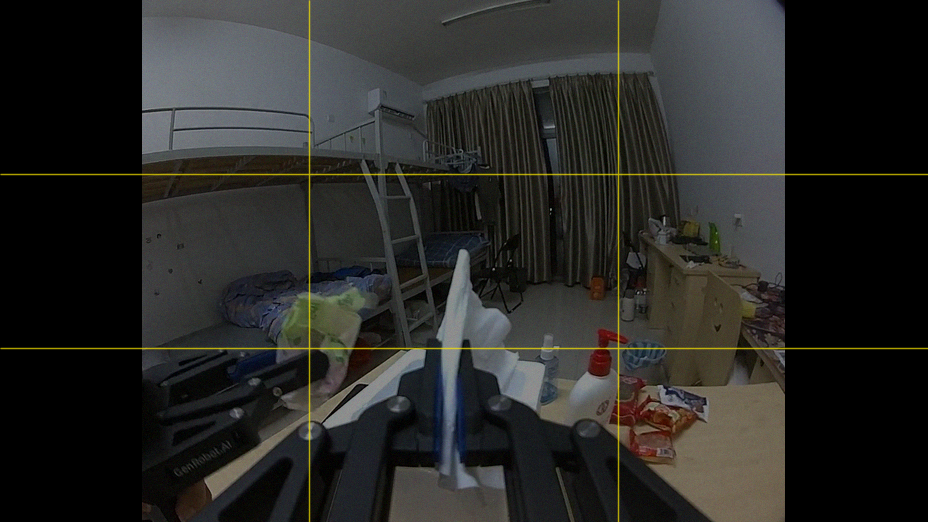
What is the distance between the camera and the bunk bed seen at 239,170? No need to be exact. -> roughly 1.3 m
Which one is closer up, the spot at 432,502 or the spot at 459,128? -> the spot at 432,502
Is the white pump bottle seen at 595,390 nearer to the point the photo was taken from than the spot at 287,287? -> yes
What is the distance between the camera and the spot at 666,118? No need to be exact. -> roughly 2.6 m
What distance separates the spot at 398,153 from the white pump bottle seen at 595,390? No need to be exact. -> roughly 3.8 m
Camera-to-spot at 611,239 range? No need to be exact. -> roughly 3.2 m
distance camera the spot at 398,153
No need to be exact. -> roughly 3.6 m
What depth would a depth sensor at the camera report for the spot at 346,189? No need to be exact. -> roughly 2.9 m
